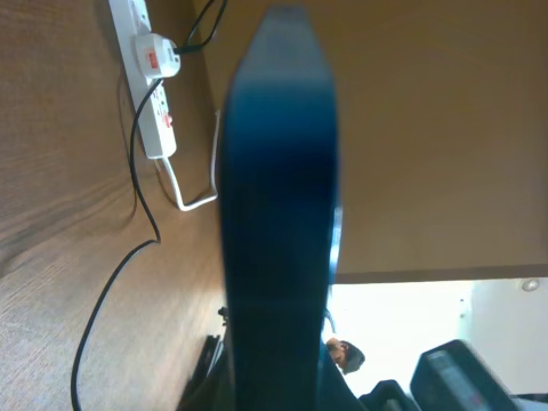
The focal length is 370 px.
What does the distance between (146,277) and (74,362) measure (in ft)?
0.497

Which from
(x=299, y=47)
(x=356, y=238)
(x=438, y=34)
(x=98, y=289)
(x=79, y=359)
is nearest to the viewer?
(x=299, y=47)

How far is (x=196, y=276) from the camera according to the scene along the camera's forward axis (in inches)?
25.06

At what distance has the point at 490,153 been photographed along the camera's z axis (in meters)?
0.813

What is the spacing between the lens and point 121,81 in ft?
1.489

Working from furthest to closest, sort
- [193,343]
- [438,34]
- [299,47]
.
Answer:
1. [438,34]
2. [193,343]
3. [299,47]

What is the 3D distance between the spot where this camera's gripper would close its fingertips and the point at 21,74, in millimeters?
319

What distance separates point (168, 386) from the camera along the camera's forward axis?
0.486m

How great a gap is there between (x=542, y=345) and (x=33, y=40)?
3.334m

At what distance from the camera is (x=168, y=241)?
1.761 ft

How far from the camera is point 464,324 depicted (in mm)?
2620

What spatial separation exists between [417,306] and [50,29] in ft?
8.905

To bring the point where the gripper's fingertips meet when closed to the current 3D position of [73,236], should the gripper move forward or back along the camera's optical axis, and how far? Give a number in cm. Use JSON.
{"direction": "forward", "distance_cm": 24.3}

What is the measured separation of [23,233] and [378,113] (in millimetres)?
717

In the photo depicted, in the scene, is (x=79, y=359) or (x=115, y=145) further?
(x=115, y=145)

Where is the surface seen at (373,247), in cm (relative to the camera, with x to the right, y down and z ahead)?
(24.7, 10.3, 90.9)

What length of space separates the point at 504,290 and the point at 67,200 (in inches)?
114.03

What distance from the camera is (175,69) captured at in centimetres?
47.9

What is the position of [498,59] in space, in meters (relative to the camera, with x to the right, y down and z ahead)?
(0.473, -0.307, 0.762)

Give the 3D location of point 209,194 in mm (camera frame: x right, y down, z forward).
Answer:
(-129, -22, 749)

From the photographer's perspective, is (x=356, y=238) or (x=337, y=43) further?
(x=356, y=238)

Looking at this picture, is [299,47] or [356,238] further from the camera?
[356,238]

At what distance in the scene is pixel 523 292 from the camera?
251.8cm

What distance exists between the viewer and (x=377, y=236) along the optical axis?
35.45 inches

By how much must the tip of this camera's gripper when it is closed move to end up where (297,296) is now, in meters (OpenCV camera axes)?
(0.002, -0.020, -0.039)

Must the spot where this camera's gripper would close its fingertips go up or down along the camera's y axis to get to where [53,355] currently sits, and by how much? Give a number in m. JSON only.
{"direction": "down", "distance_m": 0.085}

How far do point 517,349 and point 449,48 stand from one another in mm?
2710
